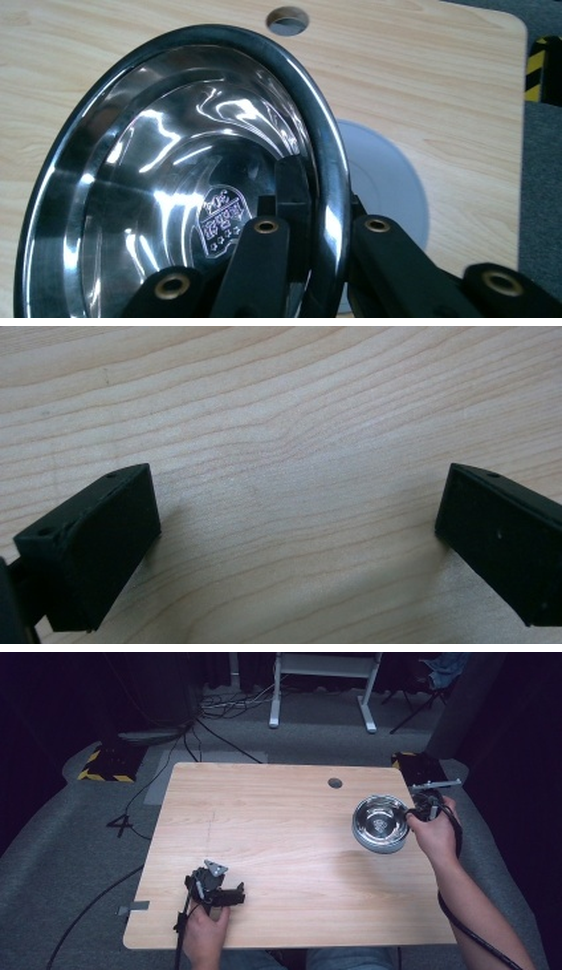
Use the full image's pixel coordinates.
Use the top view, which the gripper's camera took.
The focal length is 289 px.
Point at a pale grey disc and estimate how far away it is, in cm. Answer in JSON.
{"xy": [387, 184], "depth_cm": 23.7}
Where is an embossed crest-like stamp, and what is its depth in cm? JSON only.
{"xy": [224, 216], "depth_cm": 15.8}
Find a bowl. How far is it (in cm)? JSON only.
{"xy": [178, 179], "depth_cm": 17.0}
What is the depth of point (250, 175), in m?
0.155
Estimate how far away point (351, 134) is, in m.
0.258
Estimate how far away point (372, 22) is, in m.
0.321
